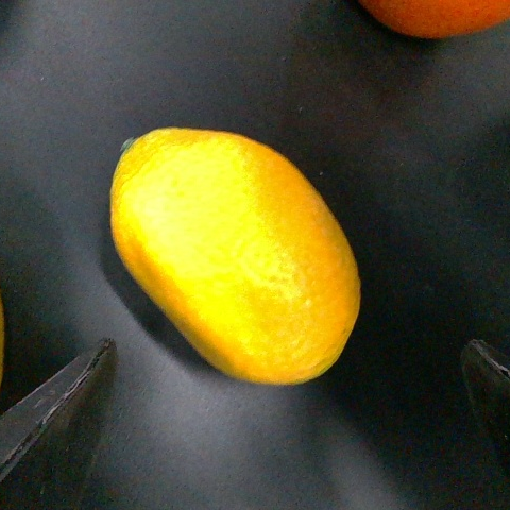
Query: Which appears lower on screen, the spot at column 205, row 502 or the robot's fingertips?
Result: The spot at column 205, row 502.
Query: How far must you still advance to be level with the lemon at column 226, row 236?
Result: 0.8 cm.
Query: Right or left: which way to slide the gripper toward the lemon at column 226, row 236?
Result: Left.
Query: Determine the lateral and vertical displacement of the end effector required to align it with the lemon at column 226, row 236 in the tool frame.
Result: Left: 1.4 cm, up: 2.7 cm.
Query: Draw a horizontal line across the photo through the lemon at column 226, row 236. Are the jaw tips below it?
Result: Yes.
